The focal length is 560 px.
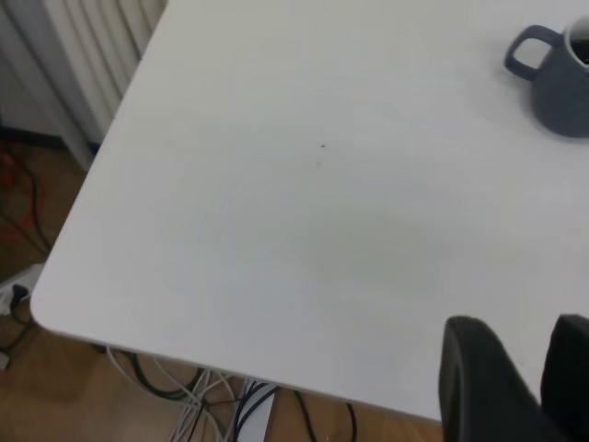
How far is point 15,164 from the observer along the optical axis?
5.572 ft

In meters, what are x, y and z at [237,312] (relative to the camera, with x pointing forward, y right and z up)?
(0.498, -0.056, -0.075)

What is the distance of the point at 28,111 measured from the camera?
1.53 metres

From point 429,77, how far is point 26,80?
0.83m

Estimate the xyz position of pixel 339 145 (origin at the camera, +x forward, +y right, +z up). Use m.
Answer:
(0.569, 0.039, 0.084)

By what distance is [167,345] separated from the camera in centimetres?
48.8

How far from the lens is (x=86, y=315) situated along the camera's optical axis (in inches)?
19.80

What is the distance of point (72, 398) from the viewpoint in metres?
1.50

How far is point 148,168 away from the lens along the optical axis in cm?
56.7

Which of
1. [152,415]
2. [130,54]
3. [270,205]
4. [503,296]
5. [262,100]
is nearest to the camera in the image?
[503,296]

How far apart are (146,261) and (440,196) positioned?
0.28 meters

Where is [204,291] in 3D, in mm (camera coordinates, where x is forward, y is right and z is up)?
(508, -86, -57)

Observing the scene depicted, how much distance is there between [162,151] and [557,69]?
38.7cm

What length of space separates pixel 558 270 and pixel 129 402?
127.4 cm

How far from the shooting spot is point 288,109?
1.937ft

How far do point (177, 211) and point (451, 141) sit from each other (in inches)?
11.00

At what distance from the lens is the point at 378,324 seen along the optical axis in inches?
19.21

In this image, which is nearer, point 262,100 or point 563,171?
point 563,171

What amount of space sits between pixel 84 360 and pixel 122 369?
11.1 cm

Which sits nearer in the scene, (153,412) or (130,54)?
(130,54)

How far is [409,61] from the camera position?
24.04 inches

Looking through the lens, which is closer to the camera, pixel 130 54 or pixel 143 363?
pixel 130 54

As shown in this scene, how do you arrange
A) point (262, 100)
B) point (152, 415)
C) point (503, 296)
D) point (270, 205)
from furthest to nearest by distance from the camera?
1. point (152, 415)
2. point (262, 100)
3. point (270, 205)
4. point (503, 296)
